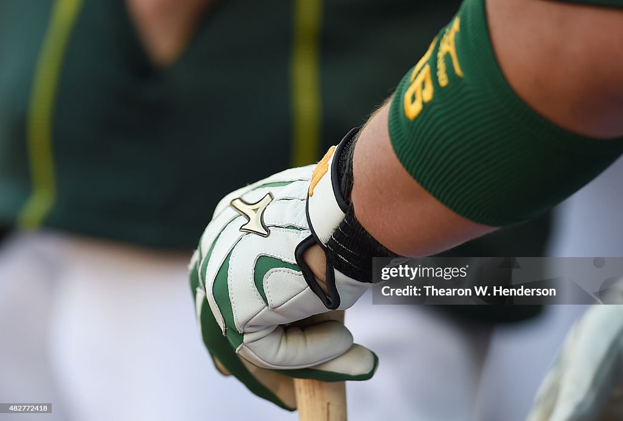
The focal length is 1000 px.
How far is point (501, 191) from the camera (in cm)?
41.4
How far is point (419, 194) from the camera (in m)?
0.429
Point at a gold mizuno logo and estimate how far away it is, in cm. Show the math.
Pixel: (320, 169)
Opposite edges: (309, 195), (333, 146)
Span in pixels = sqrt((333 - 309)**2 + (195 - 146)**2) = 55 px
Physical span ~ 2.6 cm
Depth = focal length * physical span / span in pixels = 1000 * 2.6 / 55 = 47.3 cm
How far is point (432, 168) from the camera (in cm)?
41.9
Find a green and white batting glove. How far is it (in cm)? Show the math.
Pixel: (282, 281)
Opposite edges: (267, 398), (351, 131)
Span in pixels = sqrt((351 - 267)**2 + (398 - 131)**2) = 280 px
Physical span ~ 13.9 cm
Depth = focal length * physical span / span in pixels = 1000 * 13.9 / 280 = 49.6 cm
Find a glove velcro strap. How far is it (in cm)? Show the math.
Pixel: (337, 226)
Opposite edges: (339, 306), (348, 132)
Span in pixels = sqrt((348 - 339)**2 + (306 - 132)**2) = 174 px
Physical span ~ 8.1 cm
Depth = focal length * physical span / span in pixels = 1000 * 8.1 / 174 = 46.6 cm
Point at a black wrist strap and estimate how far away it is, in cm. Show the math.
Pixel: (349, 230)
Opposite edges: (349, 133), (358, 280)
Span in pixels = sqrt((358 - 349)**2 + (280 - 133)**2) = 147 px
Physical span ~ 6.8 cm
Depth = focal length * physical span / span in pixels = 1000 * 6.8 / 147 = 46.3 cm
